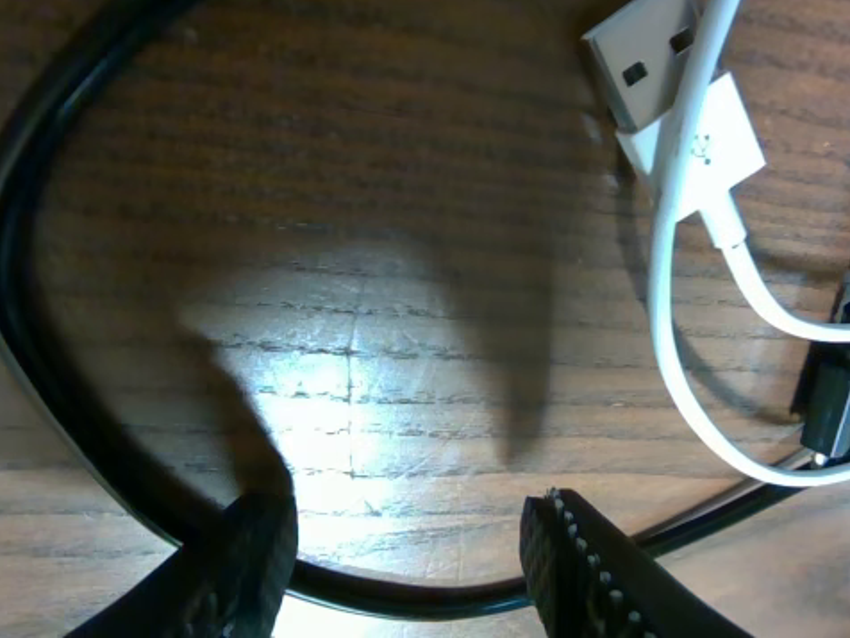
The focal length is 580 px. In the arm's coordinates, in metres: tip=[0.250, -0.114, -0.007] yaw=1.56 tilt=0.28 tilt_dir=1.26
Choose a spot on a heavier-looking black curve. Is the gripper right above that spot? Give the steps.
Heavier-looking black curve: at (16, 299)
Spot straight below the gripper: (395, 491)
Gap right in the picture ≈ -0.044 m
Gap up in the picture ≈ 0.045 m
Picture right, in the arm's axes = (cos(yaw), sin(yaw)) = (cos(1.56), sin(1.56)) = (0.011, 1.000)
Picture up, in the arm's axes = (-sin(yaw), cos(yaw)) = (-1.000, 0.011)
Move = gap right × picture right + gap up × picture up = -0.044 × (0.011, 1.000) + 0.045 × (-1.000, 0.011) = (-0.045, -0.044) m
Goal = tip + move = (0.250, -0.114) + (-0.045, -0.044) = (0.205, -0.158) m
Length of the move = √((-0.045)² + (-0.044)²) = 0.063 m
Lined up (within 0.02 m)? 0.063 ≥ 0.02, so no
